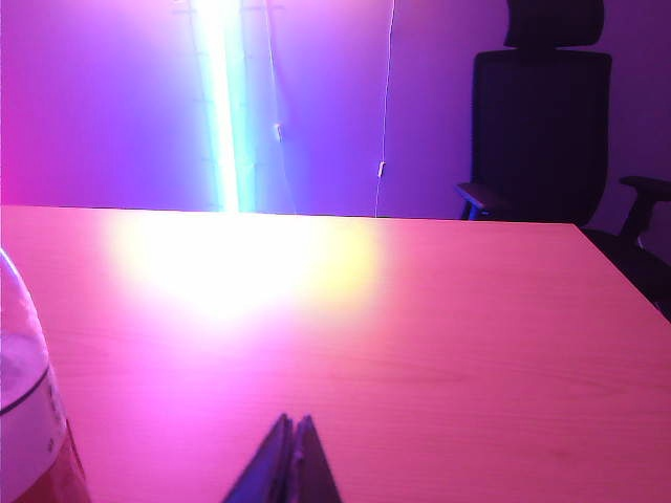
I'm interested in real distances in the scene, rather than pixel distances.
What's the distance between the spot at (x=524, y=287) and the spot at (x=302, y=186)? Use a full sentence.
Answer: The actual distance between the spot at (x=524, y=287) and the spot at (x=302, y=186) is close to 150 cm.
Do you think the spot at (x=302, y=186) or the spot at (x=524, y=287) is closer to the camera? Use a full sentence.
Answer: Checking the spot at (x=302, y=186) against the spot at (x=524, y=287), the one with less depth is the spot at (x=524, y=287).
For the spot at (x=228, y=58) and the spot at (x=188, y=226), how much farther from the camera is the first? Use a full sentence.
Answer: Subtracting the depth of the spot at (x=188, y=226) from that of the spot at (x=228, y=58) gives 109 cm.
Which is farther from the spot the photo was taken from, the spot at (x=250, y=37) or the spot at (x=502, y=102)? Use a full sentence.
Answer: Checking the spot at (x=250, y=37) against the spot at (x=502, y=102), the farther from the camera turns out to be the spot at (x=250, y=37).
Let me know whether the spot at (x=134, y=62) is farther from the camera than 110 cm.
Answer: yes
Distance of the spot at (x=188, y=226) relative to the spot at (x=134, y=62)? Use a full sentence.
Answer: The estimated distance from the spot at (x=188, y=226) to the spot at (x=134, y=62) is 142 cm.
